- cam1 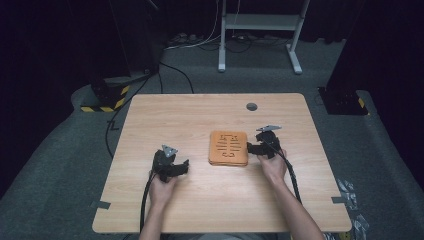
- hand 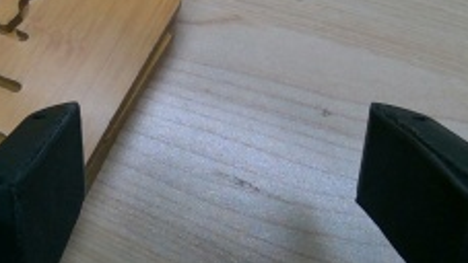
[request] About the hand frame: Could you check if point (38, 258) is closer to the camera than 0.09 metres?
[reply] Yes
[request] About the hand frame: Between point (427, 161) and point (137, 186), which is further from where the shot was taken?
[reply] Point (137, 186)
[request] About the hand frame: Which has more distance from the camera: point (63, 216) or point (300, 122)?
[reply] Point (300, 122)
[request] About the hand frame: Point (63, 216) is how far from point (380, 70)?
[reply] 0.11 metres
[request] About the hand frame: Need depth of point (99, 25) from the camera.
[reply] 0.13 metres
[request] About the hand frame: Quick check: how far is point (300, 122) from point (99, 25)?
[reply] 0.07 metres
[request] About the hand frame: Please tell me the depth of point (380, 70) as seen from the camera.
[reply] 0.15 metres
